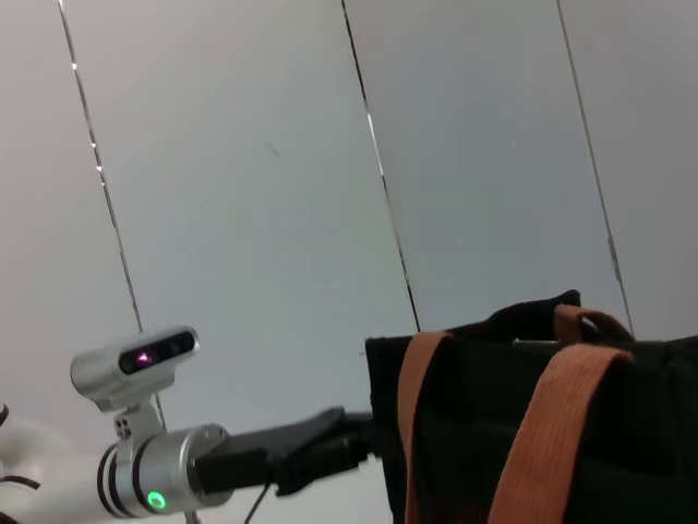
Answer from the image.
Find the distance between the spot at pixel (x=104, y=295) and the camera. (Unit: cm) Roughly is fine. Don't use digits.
eighty-five centimetres

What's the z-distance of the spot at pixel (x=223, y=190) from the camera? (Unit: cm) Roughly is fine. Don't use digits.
ninety-one centimetres

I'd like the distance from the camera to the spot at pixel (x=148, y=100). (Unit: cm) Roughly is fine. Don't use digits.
eighty-eight centimetres

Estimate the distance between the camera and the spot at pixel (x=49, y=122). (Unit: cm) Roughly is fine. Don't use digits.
eighty-three centimetres

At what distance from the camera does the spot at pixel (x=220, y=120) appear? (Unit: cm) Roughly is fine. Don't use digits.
ninety-one centimetres

